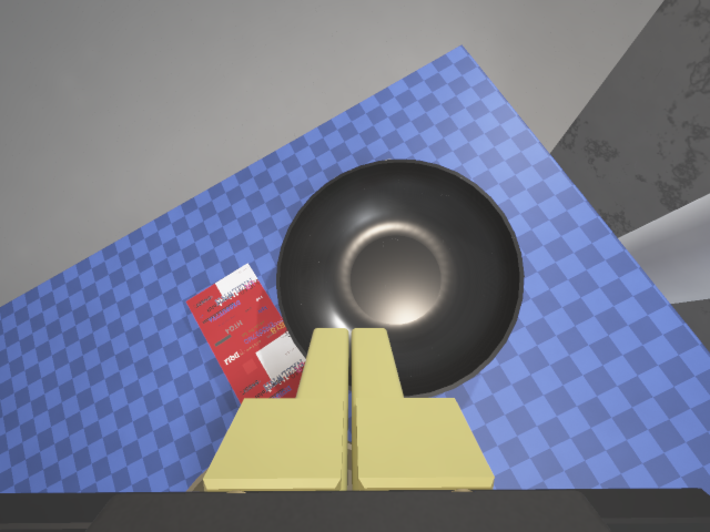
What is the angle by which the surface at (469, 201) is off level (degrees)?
54

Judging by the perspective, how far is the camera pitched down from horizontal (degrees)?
74

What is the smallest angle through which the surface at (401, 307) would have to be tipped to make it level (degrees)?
0

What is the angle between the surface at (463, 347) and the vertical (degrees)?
46

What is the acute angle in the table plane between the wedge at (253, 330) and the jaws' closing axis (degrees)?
55

